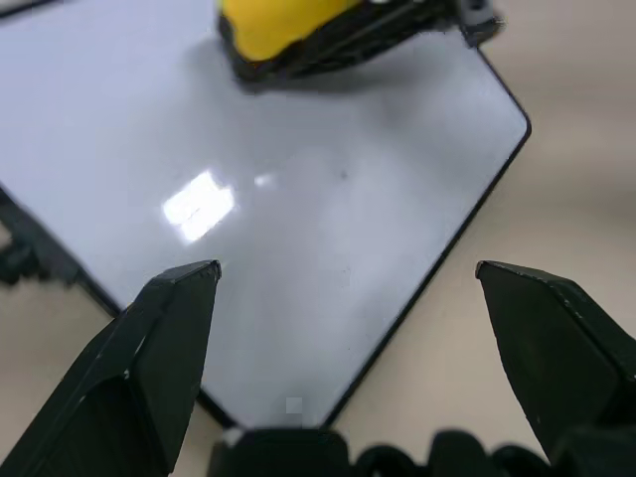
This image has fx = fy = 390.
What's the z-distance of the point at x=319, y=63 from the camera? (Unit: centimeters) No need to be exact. 16 cm
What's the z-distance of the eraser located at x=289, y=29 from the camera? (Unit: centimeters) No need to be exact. 14 cm
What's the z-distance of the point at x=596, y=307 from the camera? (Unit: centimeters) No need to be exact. 7 cm
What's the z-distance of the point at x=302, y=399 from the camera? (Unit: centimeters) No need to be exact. 14 cm
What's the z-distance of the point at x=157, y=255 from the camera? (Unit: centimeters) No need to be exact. 13 cm
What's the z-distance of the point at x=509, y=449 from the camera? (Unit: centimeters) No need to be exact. 6 cm
